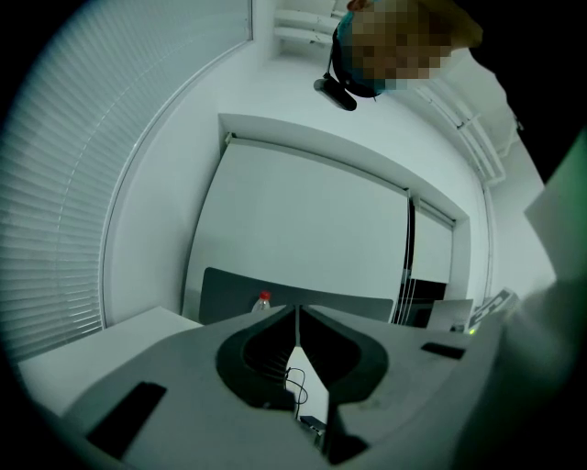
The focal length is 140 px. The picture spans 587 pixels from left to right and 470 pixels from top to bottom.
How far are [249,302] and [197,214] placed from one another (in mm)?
548

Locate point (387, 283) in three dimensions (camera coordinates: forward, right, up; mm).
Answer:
(710, 555, -289)

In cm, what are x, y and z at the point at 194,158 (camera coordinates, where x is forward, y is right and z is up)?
(52.5, -47.5, 36.6)

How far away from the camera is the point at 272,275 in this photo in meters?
0.628

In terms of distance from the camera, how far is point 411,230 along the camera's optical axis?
0.828 meters

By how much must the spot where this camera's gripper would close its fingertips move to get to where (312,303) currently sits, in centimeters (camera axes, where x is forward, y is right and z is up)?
(36.3, 5.7, -19.8)

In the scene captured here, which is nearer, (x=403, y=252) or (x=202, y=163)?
(x=202, y=163)

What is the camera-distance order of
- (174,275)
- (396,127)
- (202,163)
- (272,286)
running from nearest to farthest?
(272,286), (174,275), (202,163), (396,127)

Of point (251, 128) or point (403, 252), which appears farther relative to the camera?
point (403, 252)

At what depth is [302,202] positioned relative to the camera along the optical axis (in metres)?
0.684

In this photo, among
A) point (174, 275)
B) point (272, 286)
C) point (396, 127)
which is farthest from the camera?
point (396, 127)

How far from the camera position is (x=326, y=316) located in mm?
82

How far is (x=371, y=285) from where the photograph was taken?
2.274ft

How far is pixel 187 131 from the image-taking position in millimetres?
417

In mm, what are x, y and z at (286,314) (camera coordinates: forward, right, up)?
(88, -5, -55)

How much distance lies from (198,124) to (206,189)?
0.334 metres

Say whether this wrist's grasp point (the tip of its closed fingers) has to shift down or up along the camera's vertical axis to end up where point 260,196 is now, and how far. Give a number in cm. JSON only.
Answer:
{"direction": "up", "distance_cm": 24.1}

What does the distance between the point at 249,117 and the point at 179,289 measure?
3.152ft

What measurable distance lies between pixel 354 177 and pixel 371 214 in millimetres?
240

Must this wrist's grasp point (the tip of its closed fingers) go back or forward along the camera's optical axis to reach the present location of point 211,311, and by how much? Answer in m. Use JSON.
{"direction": "forward", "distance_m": 0.314}

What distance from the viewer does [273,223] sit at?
2.144 ft

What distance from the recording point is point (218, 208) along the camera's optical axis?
0.624 metres

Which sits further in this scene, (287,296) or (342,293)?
(342,293)

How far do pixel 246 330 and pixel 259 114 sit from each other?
0.834m

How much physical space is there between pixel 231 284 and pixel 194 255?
309 millimetres

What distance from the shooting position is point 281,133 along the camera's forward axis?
0.657 meters

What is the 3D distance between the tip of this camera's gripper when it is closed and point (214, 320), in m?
0.513
